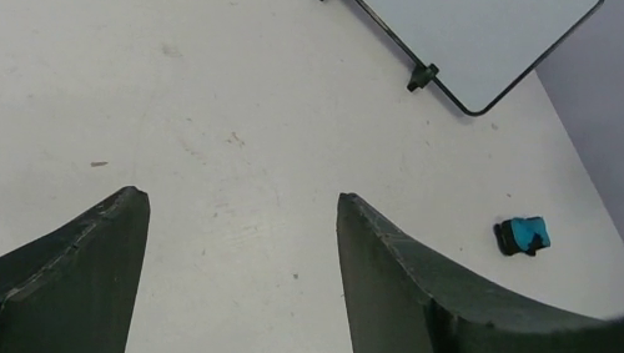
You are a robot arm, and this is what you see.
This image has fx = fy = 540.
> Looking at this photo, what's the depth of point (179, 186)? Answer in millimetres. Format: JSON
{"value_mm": 426}
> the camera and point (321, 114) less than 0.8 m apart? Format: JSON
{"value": true}
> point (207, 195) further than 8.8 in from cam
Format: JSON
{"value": true}
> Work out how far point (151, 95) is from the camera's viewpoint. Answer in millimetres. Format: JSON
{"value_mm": 438}
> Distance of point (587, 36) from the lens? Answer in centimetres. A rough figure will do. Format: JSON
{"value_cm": 83}
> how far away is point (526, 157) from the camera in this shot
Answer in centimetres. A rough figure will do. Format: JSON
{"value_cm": 75}
